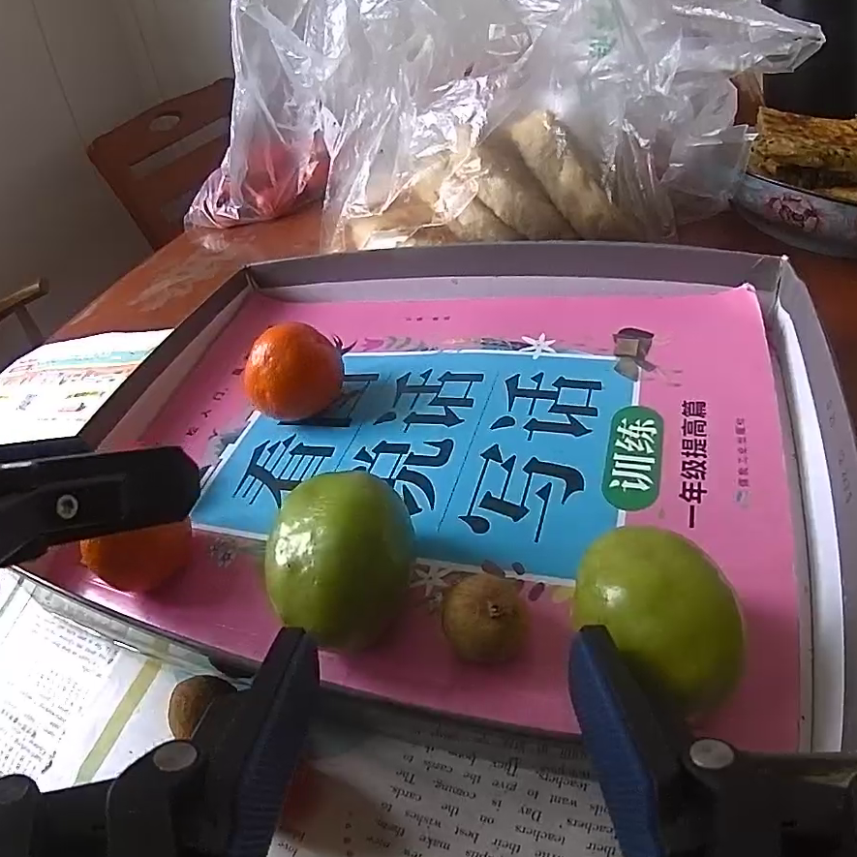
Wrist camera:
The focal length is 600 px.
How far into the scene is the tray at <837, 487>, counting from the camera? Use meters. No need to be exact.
0.16 m
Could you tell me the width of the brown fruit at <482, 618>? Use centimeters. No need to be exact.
2 cm
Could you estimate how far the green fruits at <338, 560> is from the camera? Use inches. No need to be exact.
6 in
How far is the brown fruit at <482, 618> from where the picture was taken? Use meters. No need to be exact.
0.15 m
